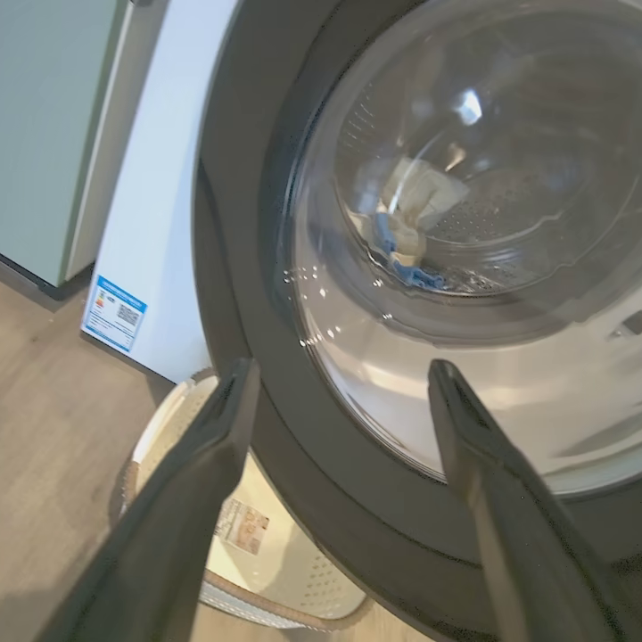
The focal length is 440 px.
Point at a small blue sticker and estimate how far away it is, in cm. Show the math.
Pixel: (115, 315)
Endpoints: (92, 302), (138, 328)
Size in the image = sqrt((138 - 92)**2 + (328 - 302)**2) = 53 px
Actual size ~ 6.9 cm
Distance = focal length * actual size / size in the image = 440 * 6.9 / 53 = 57.3 cm
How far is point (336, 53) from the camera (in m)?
0.303
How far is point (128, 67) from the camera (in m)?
0.375
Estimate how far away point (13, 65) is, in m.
0.382
